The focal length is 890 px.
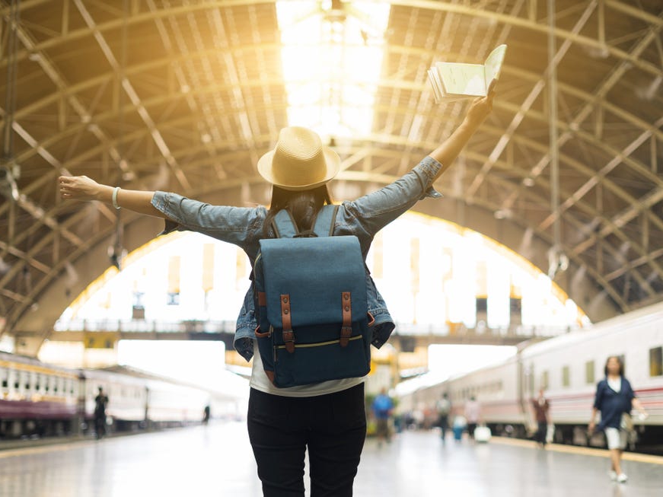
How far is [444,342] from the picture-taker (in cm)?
5217

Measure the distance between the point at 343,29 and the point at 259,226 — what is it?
28.8m

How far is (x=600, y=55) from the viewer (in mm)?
28487

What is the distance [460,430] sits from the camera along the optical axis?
29337 millimetres

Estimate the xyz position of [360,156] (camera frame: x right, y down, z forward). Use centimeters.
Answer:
(141, -449, 4341)

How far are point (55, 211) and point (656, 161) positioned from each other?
87.1ft

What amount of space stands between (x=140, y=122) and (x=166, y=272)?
12.7m

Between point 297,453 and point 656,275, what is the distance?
4290 centimetres

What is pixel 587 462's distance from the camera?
14.6 m

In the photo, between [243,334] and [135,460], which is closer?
[243,334]

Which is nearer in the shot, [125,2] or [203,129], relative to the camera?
[125,2]

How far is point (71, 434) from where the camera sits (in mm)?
30512

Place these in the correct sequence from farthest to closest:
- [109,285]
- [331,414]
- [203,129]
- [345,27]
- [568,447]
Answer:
1. [109,285]
2. [203,129]
3. [345,27]
4. [568,447]
5. [331,414]

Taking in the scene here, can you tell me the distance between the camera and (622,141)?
1442 inches

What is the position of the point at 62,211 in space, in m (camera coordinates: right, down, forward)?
(-13.13, -1.82, 43.38)

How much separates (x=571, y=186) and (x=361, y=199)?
41384 millimetres

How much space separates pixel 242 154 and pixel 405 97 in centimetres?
896

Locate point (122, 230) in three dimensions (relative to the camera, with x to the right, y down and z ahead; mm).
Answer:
(-11352, -953, 48445)

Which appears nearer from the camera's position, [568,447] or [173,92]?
[568,447]

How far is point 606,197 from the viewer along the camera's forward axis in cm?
4181

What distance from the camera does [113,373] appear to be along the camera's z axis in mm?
37199

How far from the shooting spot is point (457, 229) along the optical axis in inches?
1952

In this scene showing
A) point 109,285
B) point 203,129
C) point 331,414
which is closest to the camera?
point 331,414
